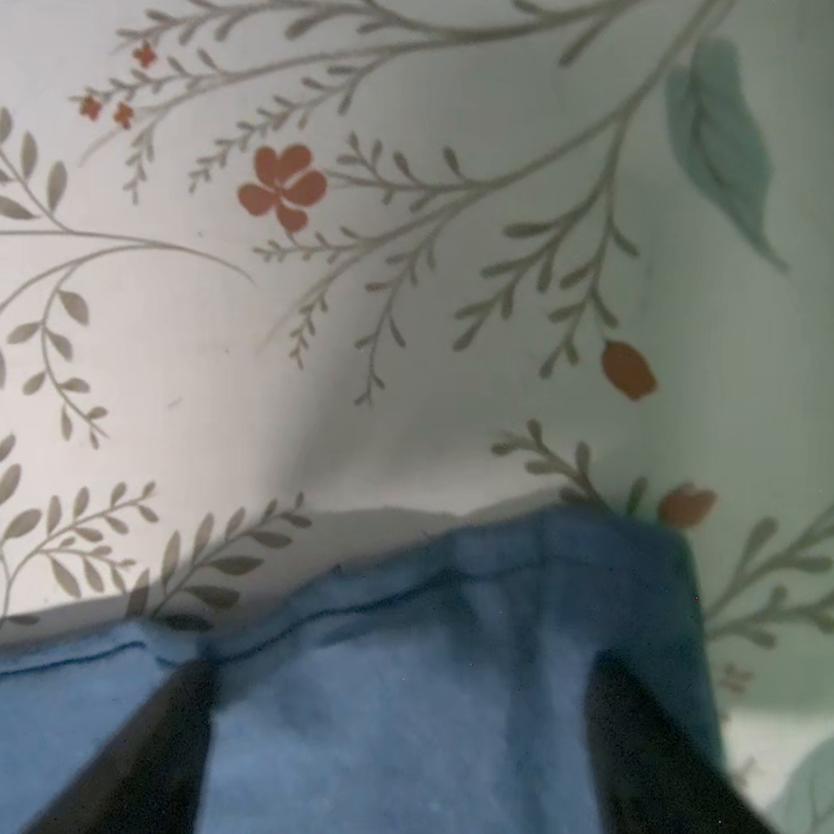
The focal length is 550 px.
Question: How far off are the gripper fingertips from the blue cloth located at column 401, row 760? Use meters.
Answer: 0.017 meters

